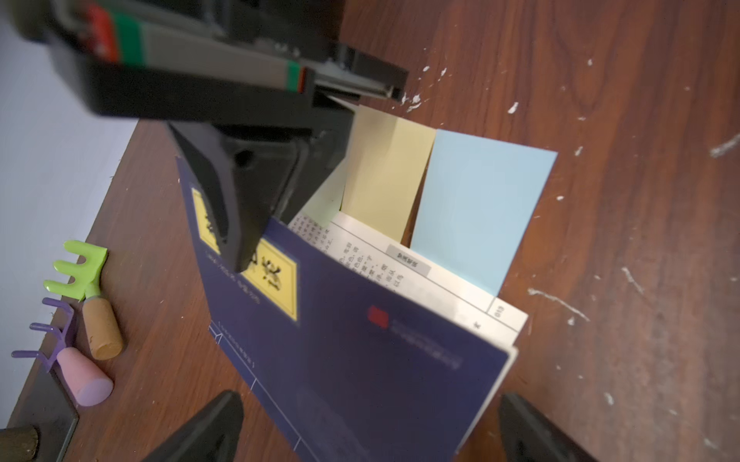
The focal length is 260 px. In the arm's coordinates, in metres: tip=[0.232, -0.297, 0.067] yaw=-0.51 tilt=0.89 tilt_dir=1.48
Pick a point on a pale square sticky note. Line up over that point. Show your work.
Pale square sticky note: pixel (384, 178)
Spot straight below the gripper: (415, 376)
Error right in the picture ≈ -0.010 m
Error up in the picture ≈ 0.110 m
Picture right, in the arm's axes = (cos(yaw), sin(yaw)) = (cos(-0.51), sin(-0.51)) = (0.873, -0.488)
Picture up, in the arm's axes = (-sin(yaw), cos(yaw)) = (0.488, 0.873)
Move = error right × picture right + error up × picture up = -0.010 × (0.873, -0.488) + 0.110 × (0.488, 0.873) = (0.045, 0.101) m
Goal = tip + move = (0.232, -0.297) + (0.045, 0.101) = (0.277, -0.196) m
Distance to move = √(0.045² + 0.101²) = 0.111 m
Already lined up (within 0.02 m)? 0.111 ≥ 0.02, so no
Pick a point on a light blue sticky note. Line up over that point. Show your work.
Light blue sticky note: pixel (486, 177)
Spot straight below the gripper: (415, 376)
Error right in the picture ≈ 0.050 m
Error up in the picture ≈ 0.100 m
Picture right, in the arm's axes = (cos(yaw), sin(yaw)) = (cos(-0.51), sin(-0.51)) = (0.873, -0.488)
Picture up, in the arm's axes = (-sin(yaw), cos(yaw)) = (0.488, 0.873)
Move = error right × picture right + error up × picture up = 0.050 × (0.873, -0.488) + 0.100 × (0.488, 0.873) = (0.092, 0.063) m
Goal = tip + move = (0.232, -0.297) + (0.092, 0.063) = (0.324, -0.234) m
Distance to move = √(0.092² + 0.063²) = 0.112 m
Already lined up (within 0.02 m)? 0.112 ≥ 0.02, so no
